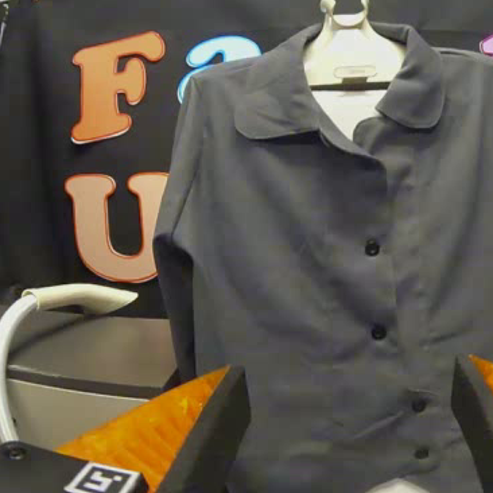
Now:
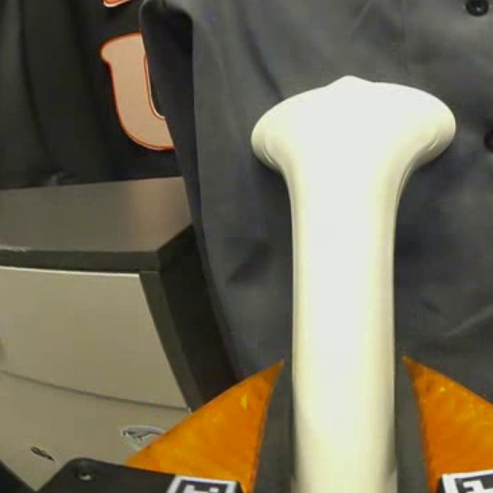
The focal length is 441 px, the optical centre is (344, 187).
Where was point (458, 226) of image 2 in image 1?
[353, 379]
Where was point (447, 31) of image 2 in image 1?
[351, 268]
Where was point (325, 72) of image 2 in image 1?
[274, 288]
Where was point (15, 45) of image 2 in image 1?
out of view
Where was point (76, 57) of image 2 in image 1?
[38, 178]
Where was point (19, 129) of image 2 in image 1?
out of view
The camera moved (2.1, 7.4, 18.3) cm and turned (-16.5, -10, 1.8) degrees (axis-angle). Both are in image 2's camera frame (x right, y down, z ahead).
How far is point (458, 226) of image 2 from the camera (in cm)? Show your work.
In image 1: (353, 379)
Lens distortion: too large to triangulate
Estimated depth: about 26.7 cm
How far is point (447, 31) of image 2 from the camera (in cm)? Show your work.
In image 1: (351, 268)
Lens distortion: too large to triangulate
Estimated depth: about 25.4 cm
